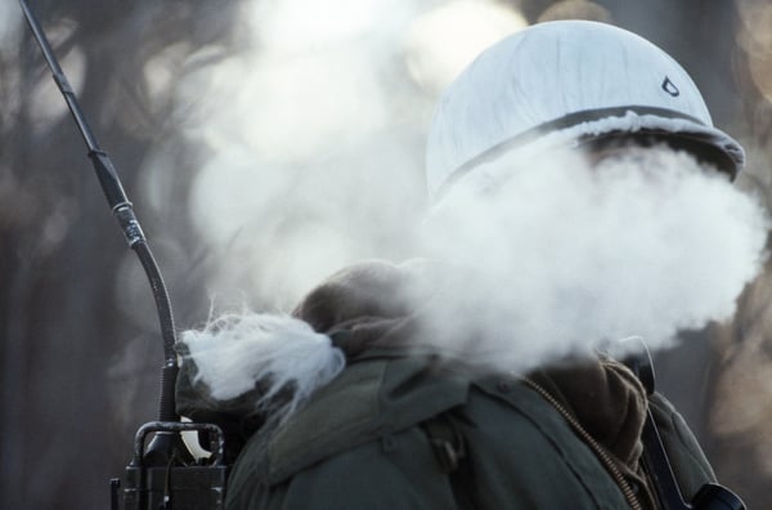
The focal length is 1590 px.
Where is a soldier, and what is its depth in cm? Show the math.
Location: (425, 371)
Edge pixels: (317, 505), (672, 62)
Span in the image = √((672 - 317)² + (505 - 62)²) = 568 px
Physical span ≈ 49.8 cm
Depth = focal length × physical span / span in the image = 1590 × 49.8 / 568 = 139.4 cm
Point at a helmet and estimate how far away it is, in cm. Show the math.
Location: (568, 101)
Edge pixels: (436, 111), (696, 90)
Span in the image = √((696 - 436)² + (111 - 90)²) = 261 px
Physical span ≈ 25.3 cm
Depth = focal length × physical span / span in the image = 1590 × 25.3 / 261 = 154.1 cm
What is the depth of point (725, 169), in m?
1.595
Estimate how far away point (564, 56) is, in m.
1.548
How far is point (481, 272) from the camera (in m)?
1.464
